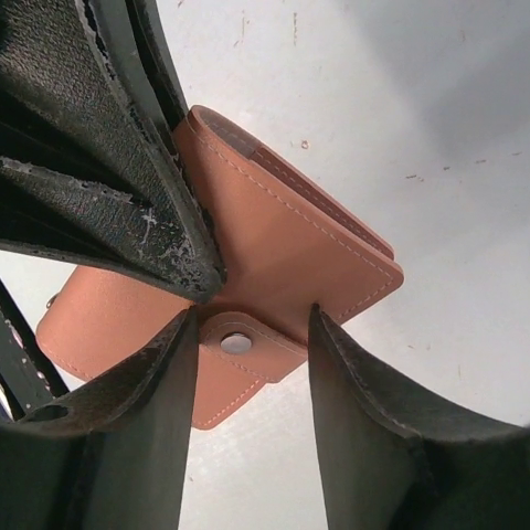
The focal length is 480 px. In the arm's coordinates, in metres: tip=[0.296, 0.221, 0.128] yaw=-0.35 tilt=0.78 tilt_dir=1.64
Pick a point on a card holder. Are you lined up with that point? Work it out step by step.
Card holder: at (304, 256)
Where the gripper would land if lowered vertically: (253, 319)
Gap right in the image ≈ 0.018 m
Gap up in the image ≈ 0.023 m
Image right, in the arm's axes = (cos(yaw), sin(yaw)) = (cos(-0.35), sin(-0.35)) = (0.939, -0.343)
Image up, in the arm's axes = (-sin(yaw), cos(yaw)) = (0.343, 0.939)
Move = gap right × image right + gap up × image up = 0.018 × (0.939, -0.343) + 0.023 × (0.343, 0.939) = (0.025, 0.015) m
Target = tip + move = (0.296, 0.221) + (0.025, 0.015) = (0.321, 0.236) m
Distance to move = √(0.025² + 0.015²) = 0.029 m
Lined up (within 0.02 m)? 0.029 ≥ 0.02, so no
